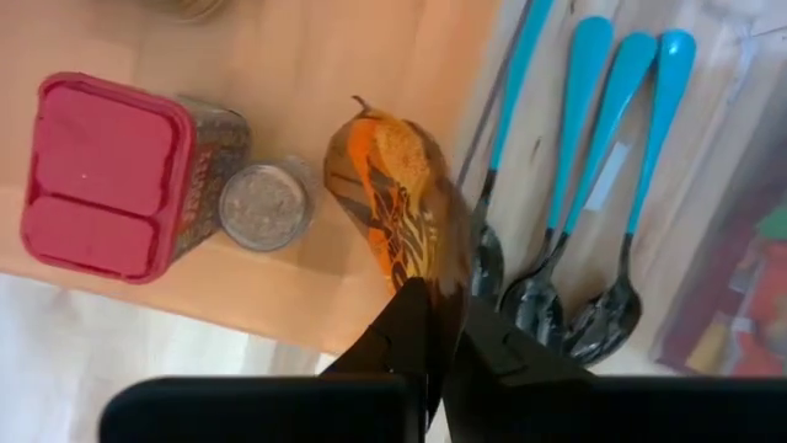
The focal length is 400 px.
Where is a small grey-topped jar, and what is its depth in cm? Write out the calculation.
Position in the image: (264, 204)
Edges: (220, 213), (313, 199)
Apparent size = sqrt((313 - 220)^2 + (213 - 199)^2) = 94 px
True size ≈ 3.7 cm
Depth = focal length * true size / apparent size = 400 * 3.7 / 94 = 15.7 cm
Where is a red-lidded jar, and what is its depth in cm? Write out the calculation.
Position in the image: (111, 172)
Edges: (105, 277), (150, 94)
Apparent size = sqrt((150 - 105)^2 + (277 - 94)^2) = 188 px
True size ≈ 6.3 cm
Depth = focal length * true size / apparent size = 400 * 6.3 / 188 = 13.4 cm
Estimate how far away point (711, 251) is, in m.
0.243
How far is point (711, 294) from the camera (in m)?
0.232
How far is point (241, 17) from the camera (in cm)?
19.4
